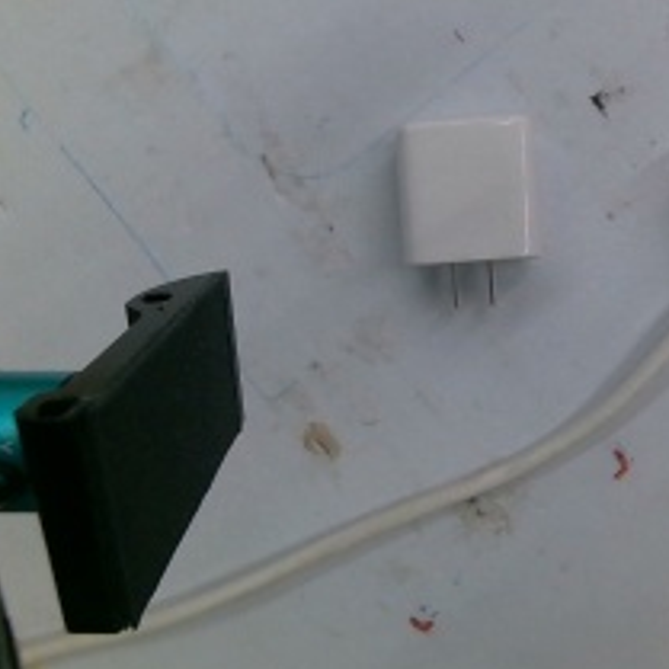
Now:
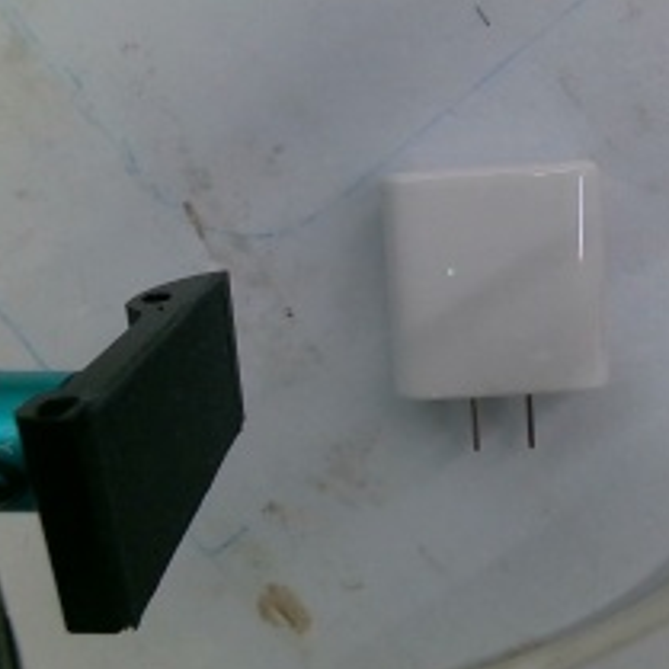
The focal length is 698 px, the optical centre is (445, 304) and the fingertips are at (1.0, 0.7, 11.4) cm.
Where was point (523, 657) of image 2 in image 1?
[491, 471]
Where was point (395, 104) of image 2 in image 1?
[402, 90]
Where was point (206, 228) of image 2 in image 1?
[275, 172]
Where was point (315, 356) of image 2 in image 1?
[347, 257]
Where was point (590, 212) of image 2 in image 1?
[528, 153]
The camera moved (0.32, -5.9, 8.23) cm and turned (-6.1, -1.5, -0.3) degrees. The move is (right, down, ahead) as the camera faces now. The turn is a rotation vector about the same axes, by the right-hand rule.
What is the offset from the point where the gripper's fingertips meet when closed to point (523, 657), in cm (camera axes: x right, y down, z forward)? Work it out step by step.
Same point in image 1: (491, 471)
Lens distortion: small
Without the rotation = (491, 471) rotated by (6.1, 1.5, 0.3) degrees = (508, 395)
Shift in y = 395 - 657 = -262 px
Pixels from centre = 395 - 304 = 91 px
Depth = (focal length * move down - pixels from centre * move ahead) / shift = (698 * (-5.9) - 91 * 8.23) / (-262) = (-4118.2 - 748.93) / (-262) = -4867.13 / (-262) = 18.6 cm
Right of the camera = (x - centre x) * depth / focal length = (523 - 445) * 18.6 / 698 = 2.1 cm
Down from the camera = (y - centre y) * depth / focal length = (657 - 304) * 18.6 / 698 = 9.4 cm
From the fingertips = (right, down, depth) - fingertips = (2.1, 9.4, 18.6) - (1.0, 0.7, 11.4) = (1.1, 8.7, 7.2) cm
Between the fingers? no
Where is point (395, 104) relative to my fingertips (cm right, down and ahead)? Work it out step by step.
Same point in image 1: (402, 90)
Lens distortion: small
Without the rotation = (402, 90) rotated by (6.1, 1.5, 0.3) degrees = (420, 6)
Shift in y = 6 - 104 = -98 px
Pixels from centre = 6 - 304 = -298 px
Depth = (focal length * move down - pixels from centre * move ahead) / shift = (698 * (-5.9) - (-298) * 8.23) / (-98) = (-4118.2 - (-2452.54)) / (-98) = -1665.66 / (-98) = 17.0 cm
Right of the camera = (x - centre x) * depth / focal length = (395 - 445) * 17.0 / 698 = -1.2 cm
Down from the camera = (y - centre y) * depth / focal length = (104 - 304) * 17.0 / 698 = -4.9 cm
From the fingertips = (right, down, depth) - fingertips = (-1.2, -4.9, 17.0) - (1.0, 0.7, 11.4) = (-2.2, -5.6, 5.6) cm
Between the fingers? no
